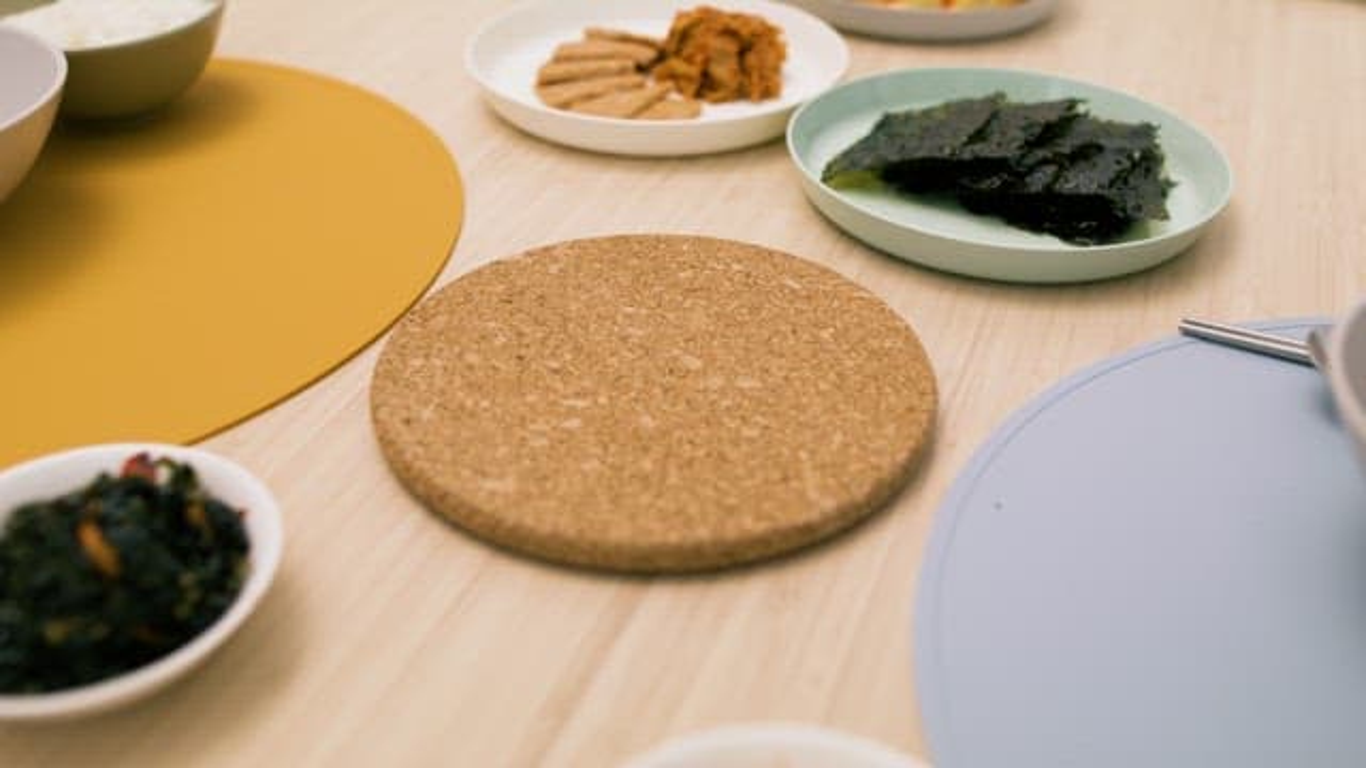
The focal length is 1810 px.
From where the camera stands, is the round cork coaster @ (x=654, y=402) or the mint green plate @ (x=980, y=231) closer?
The round cork coaster
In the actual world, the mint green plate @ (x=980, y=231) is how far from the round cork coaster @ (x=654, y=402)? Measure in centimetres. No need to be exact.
18 centimetres
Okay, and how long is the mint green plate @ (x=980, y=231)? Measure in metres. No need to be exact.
0.18 metres
